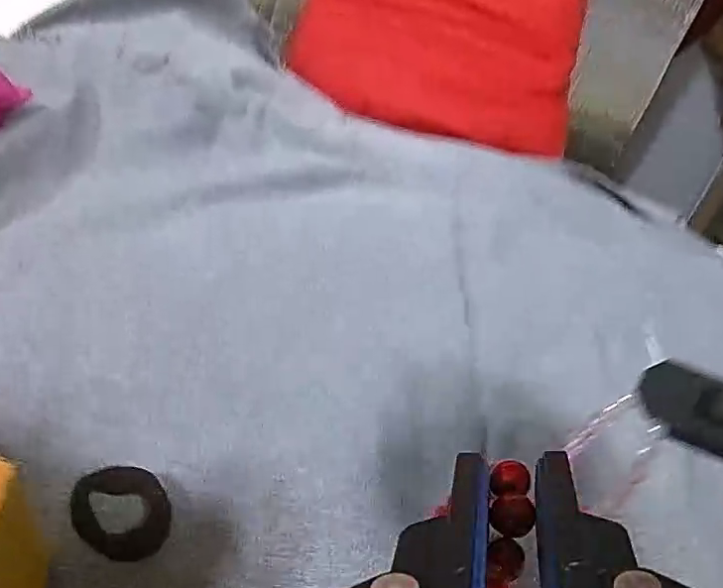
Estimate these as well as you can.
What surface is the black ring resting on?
It is resting on a surface covered with a slightly wrinkled grey cloth.
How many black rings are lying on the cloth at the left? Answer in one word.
One
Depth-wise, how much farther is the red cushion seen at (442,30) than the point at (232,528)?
Roughly 50.6 cm.
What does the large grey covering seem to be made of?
Woven fabric
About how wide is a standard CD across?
About 12 centimetres
